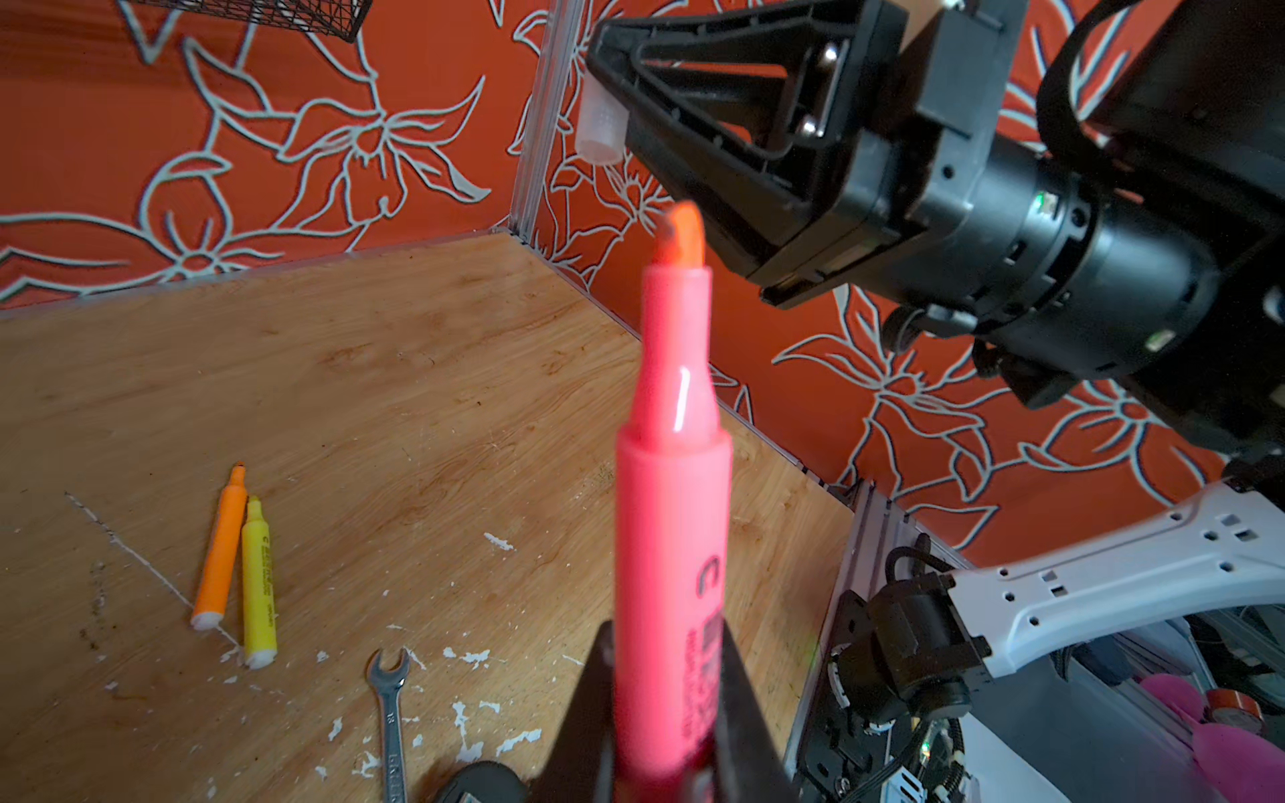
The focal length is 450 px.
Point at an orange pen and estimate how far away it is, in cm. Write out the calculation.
Location: (220, 550)
Endpoints: (204, 630), (243, 466)
Span in pixels = √((243 - 204)² + (630 - 466)²) = 169 px
Physical span ≈ 11.6 cm
Depth = focal length × physical span / span in pixels = 450 × 11.6 / 169 = 30.9 cm
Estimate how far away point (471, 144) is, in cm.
68.0
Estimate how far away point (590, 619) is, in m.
0.392
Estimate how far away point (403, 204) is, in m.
0.648
